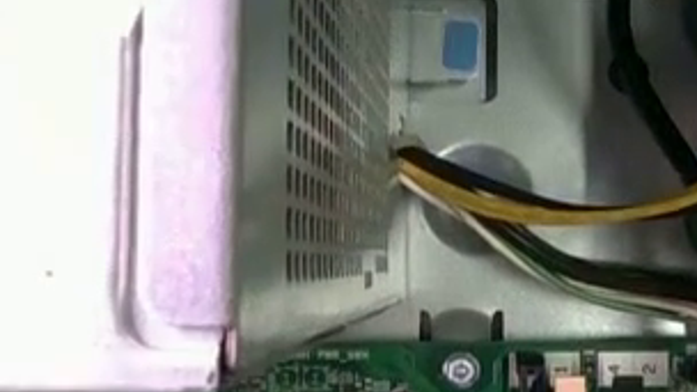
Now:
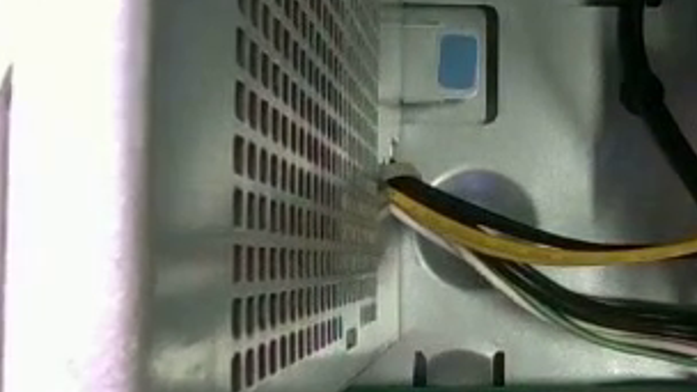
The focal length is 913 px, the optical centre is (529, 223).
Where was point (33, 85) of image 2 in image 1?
[158, 24]
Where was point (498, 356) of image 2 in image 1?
[497, 314]
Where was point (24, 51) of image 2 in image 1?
[150, 0]
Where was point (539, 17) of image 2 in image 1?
[535, 4]
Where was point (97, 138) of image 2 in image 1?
[204, 62]
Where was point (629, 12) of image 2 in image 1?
[617, 0]
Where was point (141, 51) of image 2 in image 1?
[234, 0]
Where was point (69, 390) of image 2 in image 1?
[184, 245]
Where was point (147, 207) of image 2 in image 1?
[238, 115]
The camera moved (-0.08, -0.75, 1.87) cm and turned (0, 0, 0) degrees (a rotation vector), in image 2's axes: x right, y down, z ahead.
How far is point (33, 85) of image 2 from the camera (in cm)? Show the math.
Same point in image 1: (158, 24)
Lens distortion: small
With the camera's turn undone = (158, 24) rotated by (0, 0, 0) degrees = (158, 24)
Parallax in x = 158 - 33 = 125 px
Pixels from centre = 158 - 529 = -371 px
Depth = (focal length * move right - pixels from centre * move ahead) / parallax = (913 * (-0.08) - (-371) * 1.87) / 125 = (-73.04 - (-693.77)) / 125 = 620.73 / 125 = 5.0 cm
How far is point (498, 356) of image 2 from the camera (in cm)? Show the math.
Same point in image 1: (497, 314)
Lens distortion: small
With the camera's turn undone = (497, 314) rotated by (0, 0, 0) degrees = (497, 314)
Parallax in y = 314 - 356 = -42 px
Pixels from centre = 314 - 223 = 91 px
Depth = (focal length * move down - pixels from centre * move ahead) / parallax = (913 * (-0.75) - 91 * 1.87) / (-42) = (-684.75 - 170.17) / (-42) = -854.92 / (-42) = 20.4 cm
